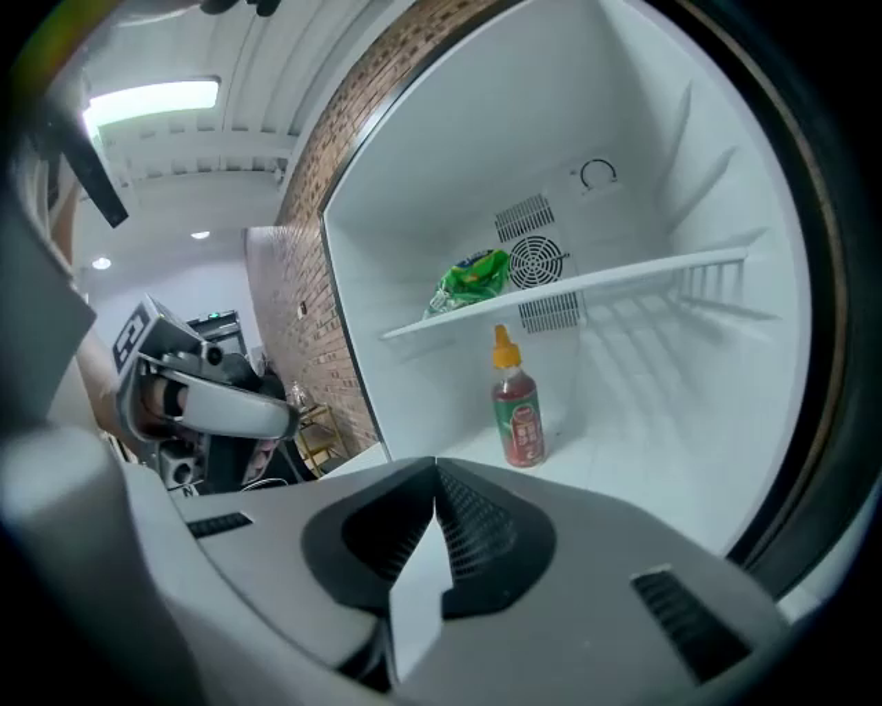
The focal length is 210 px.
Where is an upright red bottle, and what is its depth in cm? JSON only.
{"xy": [520, 410], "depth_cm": 22.3}
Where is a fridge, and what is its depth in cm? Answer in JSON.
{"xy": [415, 181], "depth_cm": 22.1}
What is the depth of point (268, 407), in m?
0.111
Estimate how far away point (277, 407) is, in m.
0.115
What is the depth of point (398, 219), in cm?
29.6
